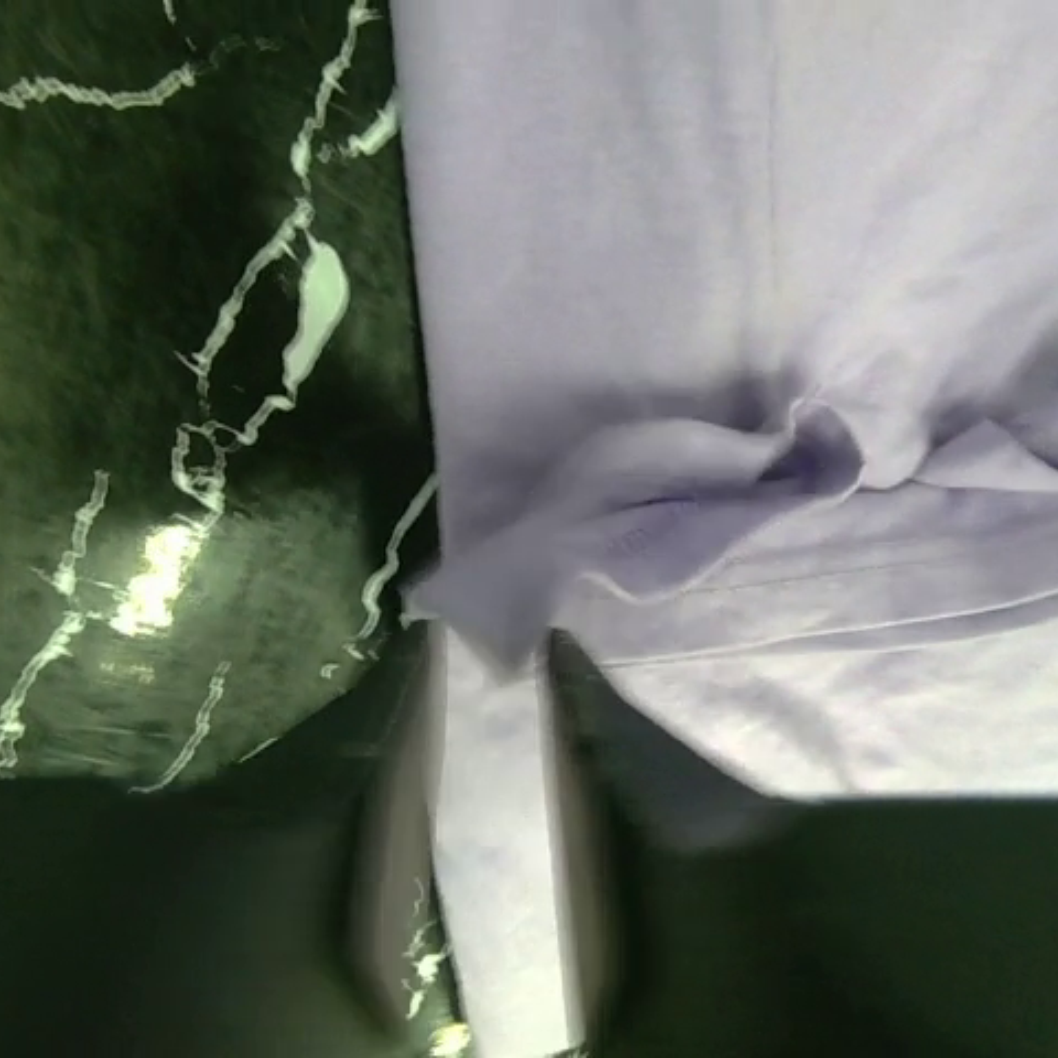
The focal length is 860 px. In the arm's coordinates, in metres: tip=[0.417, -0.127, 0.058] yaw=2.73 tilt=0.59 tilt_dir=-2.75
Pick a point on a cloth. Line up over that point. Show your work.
Cloth: at (799, 287)
Spot straight below the gripper: (432, 577)
Gap right in the picture ≈ 0.083 m
Gap up in the picture ≈ 0.053 m
Picture right, in the arm's axes = (cos(yaw), sin(yaw)) = (cos(2.73), sin(2.73)) = (-0.916, 0.400)
Picture up, in the arm's axes = (-sin(yaw), cos(yaw)) = (-0.400, -0.916)
Move = gap right · picture right + gap up · picture up = 0.083 · (-0.916, 0.400) + 0.053 · (-0.400, -0.916) = (-0.097, -0.015) m
New position = tip + move = (0.417, -0.127) + (-0.097, -0.015) = (0.320, -0.142) m
Distance to move = √((-0.097)² + (-0.015)²) = 0.098 m
Lined up before moving (within 0.02 m)? 0.098 ≥ 0.02, so no
